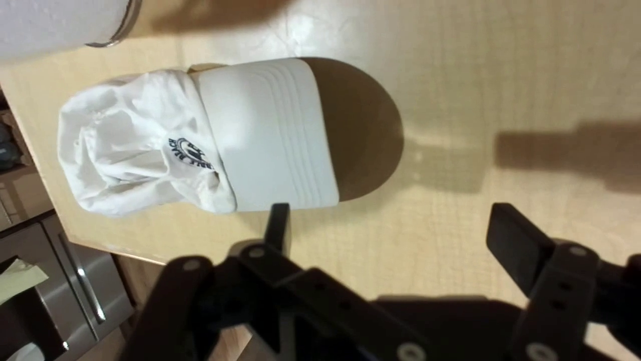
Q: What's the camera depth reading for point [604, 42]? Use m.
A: Point [604, 42] sits about 0.179 meters away.
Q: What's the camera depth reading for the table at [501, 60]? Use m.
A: The table at [501, 60] sits about 0.201 meters away.
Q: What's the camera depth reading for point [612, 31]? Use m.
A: Point [612, 31] sits about 0.176 meters away.
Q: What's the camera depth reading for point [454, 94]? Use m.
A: Point [454, 94] sits about 0.218 meters away.
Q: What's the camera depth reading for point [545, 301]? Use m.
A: Point [545, 301] sits about 0.088 meters away.
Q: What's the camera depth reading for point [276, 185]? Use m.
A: Point [276, 185] sits about 0.241 meters away.
